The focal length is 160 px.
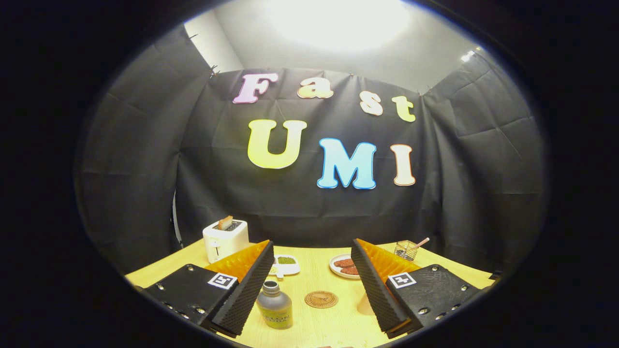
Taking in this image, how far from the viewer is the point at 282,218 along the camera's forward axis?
0.739 m

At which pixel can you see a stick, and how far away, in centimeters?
(422, 242), 43.8 centimeters

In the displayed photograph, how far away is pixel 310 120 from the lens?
824mm

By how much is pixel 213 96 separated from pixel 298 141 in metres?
0.726

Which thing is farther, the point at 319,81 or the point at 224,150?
the point at 319,81

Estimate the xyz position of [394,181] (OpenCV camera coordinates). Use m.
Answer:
(0.474, 0.012, 0.842)

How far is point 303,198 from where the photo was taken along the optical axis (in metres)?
0.764

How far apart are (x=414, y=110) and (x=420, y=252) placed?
115.2 cm

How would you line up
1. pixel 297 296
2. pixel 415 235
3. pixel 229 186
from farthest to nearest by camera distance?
1. pixel 415 235
2. pixel 229 186
3. pixel 297 296

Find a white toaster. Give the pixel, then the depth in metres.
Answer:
(225, 239), 0.388 metres

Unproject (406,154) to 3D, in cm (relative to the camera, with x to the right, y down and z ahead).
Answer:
(59.8, -19.0, 88.2)

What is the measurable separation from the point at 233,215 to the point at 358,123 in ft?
2.967

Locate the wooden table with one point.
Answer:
(314, 329)

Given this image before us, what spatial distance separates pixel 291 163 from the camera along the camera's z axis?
774mm

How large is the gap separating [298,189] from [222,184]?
39.9cm

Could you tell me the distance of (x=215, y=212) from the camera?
699 mm

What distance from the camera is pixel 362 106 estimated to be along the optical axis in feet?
2.923

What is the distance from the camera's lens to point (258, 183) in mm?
745

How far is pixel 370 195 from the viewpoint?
0.810 m

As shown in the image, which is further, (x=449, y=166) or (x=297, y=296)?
(x=449, y=166)

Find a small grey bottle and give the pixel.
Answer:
[274,305]

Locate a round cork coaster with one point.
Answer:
[321,299]
